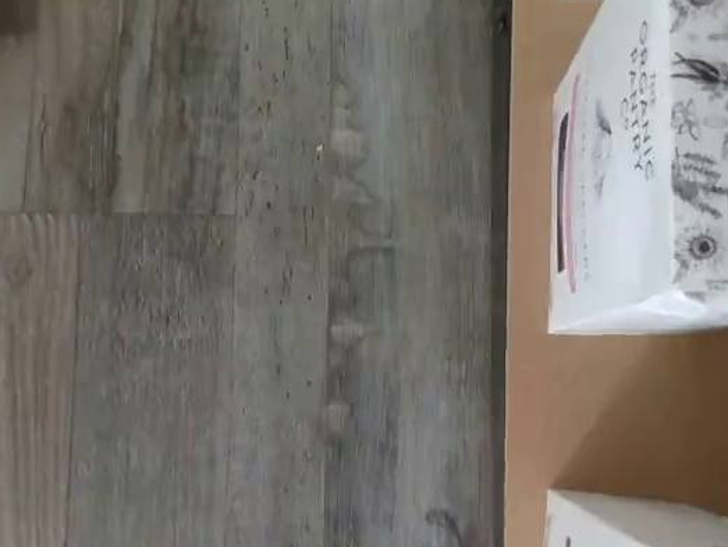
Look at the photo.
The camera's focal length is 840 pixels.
Which of the surface at (563, 50) and the surface at (667, 281) is at the greater distance from the camera?
The surface at (563, 50) lies farther out.
How far into the scene is the surface at (151, 4), counting from the camera? Answer in cm.
About 50.3 cm from the camera.
Can you tell me whether the surface at (178, 503) or the surface at (595, 304) is closer to the camera?
It's the surface at (595, 304).
How far away does the surface at (500, 64) sit from the point where this was shot? Answer in cm.
Its depth is about 49.5 cm.
Does the surface at (652, 202) sit beyond the 10 cm mark from the camera? Reply YES or NO.
YES.
Checking: how far is the surface at (667, 281) from the surface at (652, 202)? Answer in cm.
2.7 cm or so.
